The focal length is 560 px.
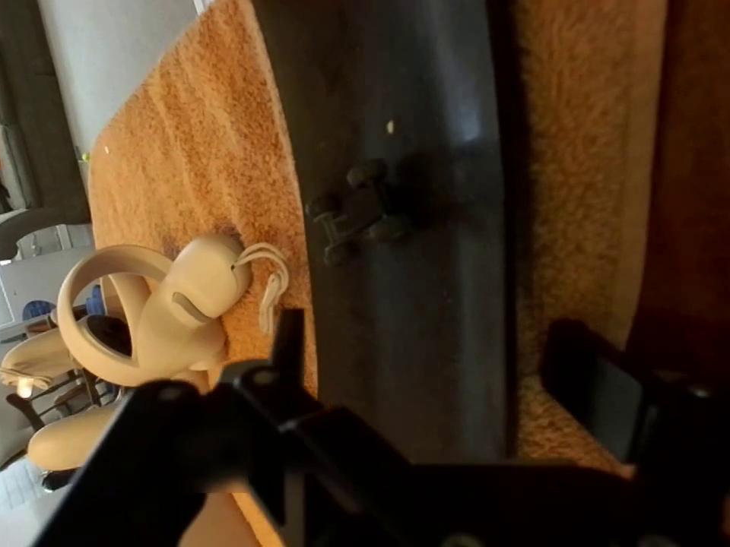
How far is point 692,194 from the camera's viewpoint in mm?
129

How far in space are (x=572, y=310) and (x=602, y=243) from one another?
0.021 meters

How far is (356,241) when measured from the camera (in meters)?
0.202

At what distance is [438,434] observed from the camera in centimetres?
20.6

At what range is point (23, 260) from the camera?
13.274 ft

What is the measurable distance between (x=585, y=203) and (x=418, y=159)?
0.174 feet

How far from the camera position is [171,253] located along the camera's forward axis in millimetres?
412

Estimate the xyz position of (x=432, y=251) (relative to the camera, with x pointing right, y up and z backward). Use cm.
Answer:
(2.2, 0.7, -18.3)

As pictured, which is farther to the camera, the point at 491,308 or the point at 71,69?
the point at 71,69

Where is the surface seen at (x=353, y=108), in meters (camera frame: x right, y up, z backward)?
(-0.004, 0.056, -0.190)

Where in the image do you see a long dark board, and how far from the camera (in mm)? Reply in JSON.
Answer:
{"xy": [407, 304], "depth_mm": 200}

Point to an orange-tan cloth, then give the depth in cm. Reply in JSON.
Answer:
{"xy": [211, 143], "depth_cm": 30.9}

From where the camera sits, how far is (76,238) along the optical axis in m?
4.291

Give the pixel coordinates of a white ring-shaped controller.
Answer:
[179, 304]

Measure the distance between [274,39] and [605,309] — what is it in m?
0.140

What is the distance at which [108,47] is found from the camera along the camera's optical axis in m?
3.082

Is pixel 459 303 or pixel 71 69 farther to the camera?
pixel 71 69

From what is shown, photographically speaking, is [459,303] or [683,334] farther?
[459,303]

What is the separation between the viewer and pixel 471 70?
0.151 metres

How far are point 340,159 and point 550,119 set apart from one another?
0.256ft
